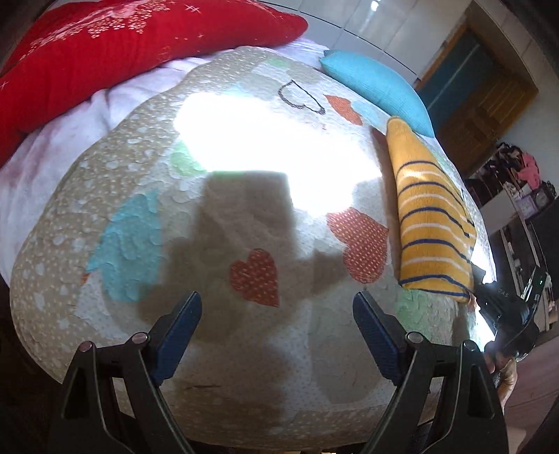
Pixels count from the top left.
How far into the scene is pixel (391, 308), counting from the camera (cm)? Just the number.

19.3

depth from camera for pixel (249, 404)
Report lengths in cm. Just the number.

11.6

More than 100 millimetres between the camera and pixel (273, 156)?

yes

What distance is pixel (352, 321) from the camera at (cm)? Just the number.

17.3

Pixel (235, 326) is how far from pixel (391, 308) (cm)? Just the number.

16.0

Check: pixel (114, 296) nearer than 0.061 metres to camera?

no

